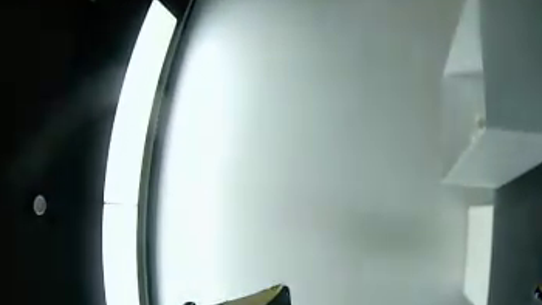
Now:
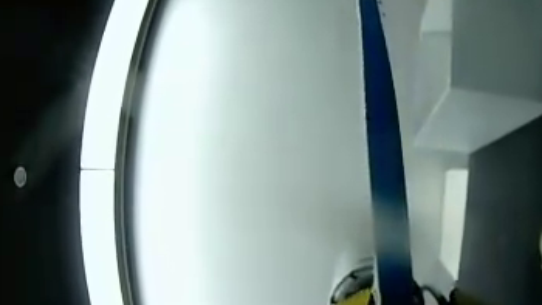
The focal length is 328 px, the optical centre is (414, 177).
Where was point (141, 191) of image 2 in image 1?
[164, 227]
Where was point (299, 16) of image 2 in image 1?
[320, 59]
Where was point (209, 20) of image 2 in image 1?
[231, 62]
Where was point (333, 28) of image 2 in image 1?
[354, 71]
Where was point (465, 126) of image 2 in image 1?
[492, 163]
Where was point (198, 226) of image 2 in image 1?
[222, 264]
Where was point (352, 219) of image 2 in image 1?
[377, 257]
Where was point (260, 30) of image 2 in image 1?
[282, 72]
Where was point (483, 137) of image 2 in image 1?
[509, 172]
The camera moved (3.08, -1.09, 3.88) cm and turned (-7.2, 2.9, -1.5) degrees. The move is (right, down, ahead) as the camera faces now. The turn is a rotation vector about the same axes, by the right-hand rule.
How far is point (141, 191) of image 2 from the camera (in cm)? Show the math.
Match in image 1: (164, 227)
Lens distortion: too large to triangulate
Depth by eye ≈ 145.9 cm
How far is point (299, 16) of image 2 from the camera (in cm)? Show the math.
Match in image 1: (320, 59)
Lens distortion: too large to triangulate
Depth by eye ≈ 158.8 cm
